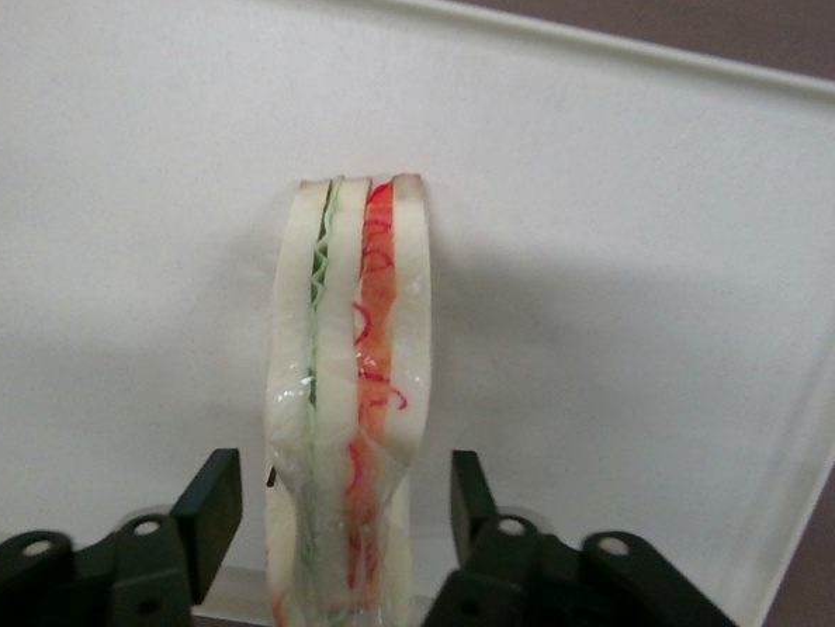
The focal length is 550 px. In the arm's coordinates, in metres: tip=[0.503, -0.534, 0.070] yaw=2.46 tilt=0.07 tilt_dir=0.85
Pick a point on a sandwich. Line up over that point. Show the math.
Sandwich: at (352, 402)
Where the gripper would land: (348, 471)
Gap right in the image ≈ 0.002 m
Gap up in the image ≈ 0.025 m
Image right, in the arm's axes = (cos(yaw), sin(yaw)) = (cos(2.46), sin(2.46)) = (-0.777, 0.630)
Image up, in the arm's axes = (-sin(yaw), cos(yaw)) = (-0.630, -0.777)
Move = gap right × image right + gap up × image up = 0.002 × (-0.777, 0.630) + 0.025 × (-0.630, -0.777) = (-0.017, -0.018) m
Target = tip + move = (0.503, -0.534) + (-0.017, -0.018) = (0.486, -0.552) m
Distance to move = √((-0.017)² + (-0.018)²) = 0.025 m
Lined up before moving (within 0.02 m)? 0.025 ≥ 0.02, so no
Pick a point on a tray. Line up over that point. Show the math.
Tray: at (104, 234)
Where the gripper would land: (348, 471)
Gap right in the image ≈ -0.098 m
Gap up in the image ≈ 0.065 m
Image right, in the arm's axes = (cos(yaw), sin(yaw)) = (cos(2.46), sin(2.46)) = (-0.777, 0.630)
Image up, in the arm's axes = (-sin(yaw), cos(yaw)) = (-0.630, -0.777)
Move = gap right × image right + gap up × image up = -0.098 × (-0.777, 0.630) + 0.065 × (-0.630, -0.777) = (0.035, -0.112) m
Target = tip + move = (0.503, -0.534) + (0.035, -0.112) = (0.538, -0.646) m
Distance to move = √(0.035² + (-0.112)²) = 0.117 m
Lined up before moving (within 0.02 m)? 0.117 ≥ 0.02, so no
